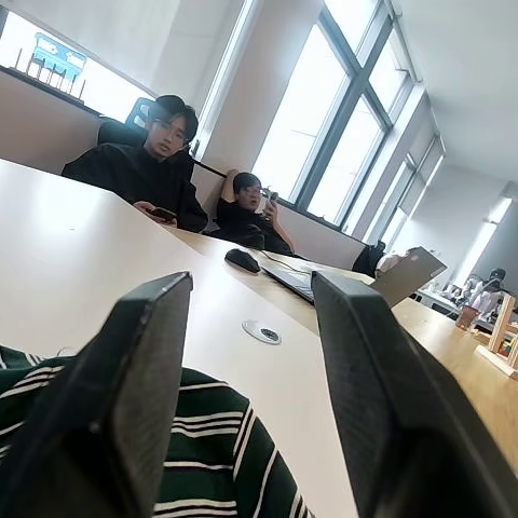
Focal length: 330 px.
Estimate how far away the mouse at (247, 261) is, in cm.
86.8
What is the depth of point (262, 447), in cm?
19.5
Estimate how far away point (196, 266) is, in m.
0.628
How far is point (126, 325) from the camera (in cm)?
6.7
